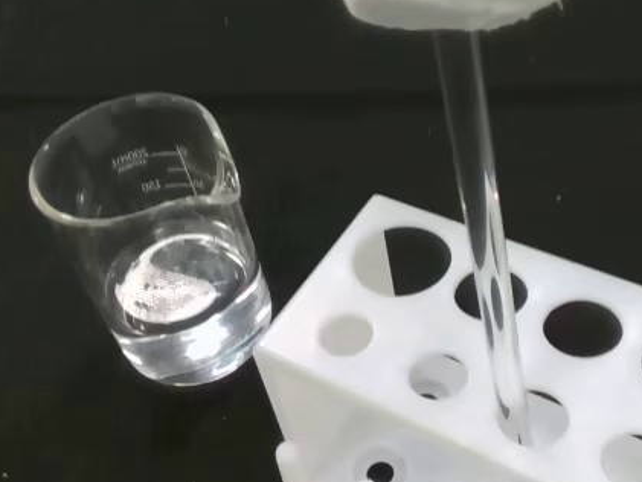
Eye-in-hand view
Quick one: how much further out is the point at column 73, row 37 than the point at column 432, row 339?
About 0.300 m.
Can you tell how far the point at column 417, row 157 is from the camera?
About 0.450 m.
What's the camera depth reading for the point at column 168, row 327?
About 0.361 m.
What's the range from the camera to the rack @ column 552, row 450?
About 0.237 m.
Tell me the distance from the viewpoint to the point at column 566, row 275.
About 0.274 m.
